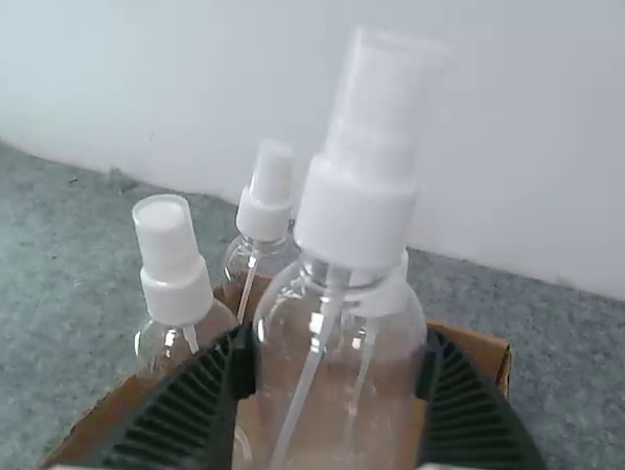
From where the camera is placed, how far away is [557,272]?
36.5cm

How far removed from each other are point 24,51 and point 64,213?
16.7 cm

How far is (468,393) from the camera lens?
0.10m

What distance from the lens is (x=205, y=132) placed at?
16.54 inches

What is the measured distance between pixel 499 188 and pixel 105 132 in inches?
14.79

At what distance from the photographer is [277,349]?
4.37 inches

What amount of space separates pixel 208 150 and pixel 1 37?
0.835ft

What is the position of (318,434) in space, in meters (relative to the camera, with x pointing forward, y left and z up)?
(0.116, -0.001, -0.050)

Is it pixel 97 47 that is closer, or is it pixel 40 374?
pixel 40 374

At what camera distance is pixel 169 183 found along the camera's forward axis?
0.48 m

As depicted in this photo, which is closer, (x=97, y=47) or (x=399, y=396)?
(x=399, y=396)

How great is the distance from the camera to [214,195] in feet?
1.50

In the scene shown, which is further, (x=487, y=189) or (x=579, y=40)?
(x=487, y=189)

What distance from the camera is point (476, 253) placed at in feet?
1.28

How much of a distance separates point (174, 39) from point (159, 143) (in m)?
0.10

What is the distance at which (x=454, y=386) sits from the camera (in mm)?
101

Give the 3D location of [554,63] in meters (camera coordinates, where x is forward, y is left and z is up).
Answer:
(0.278, -0.142, 0.101)
